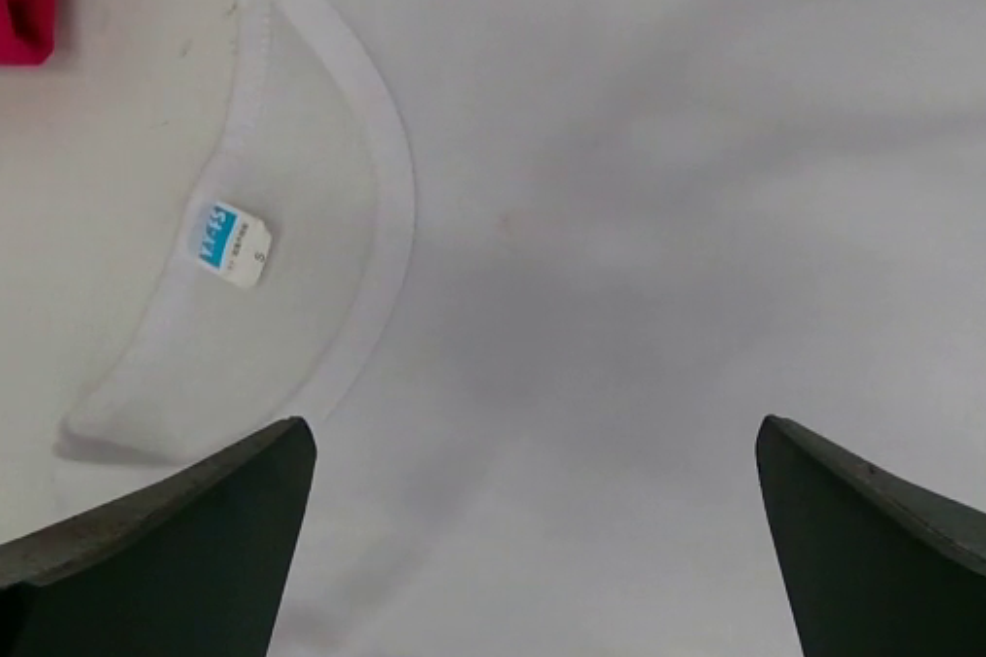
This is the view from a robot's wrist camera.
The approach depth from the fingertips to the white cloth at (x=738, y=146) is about 12.4 cm.
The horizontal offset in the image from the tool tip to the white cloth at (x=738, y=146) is 6.5 cm right.
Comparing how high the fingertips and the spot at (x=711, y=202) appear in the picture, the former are lower.
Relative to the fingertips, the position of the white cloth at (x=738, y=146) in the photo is higher.
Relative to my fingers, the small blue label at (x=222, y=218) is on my left.
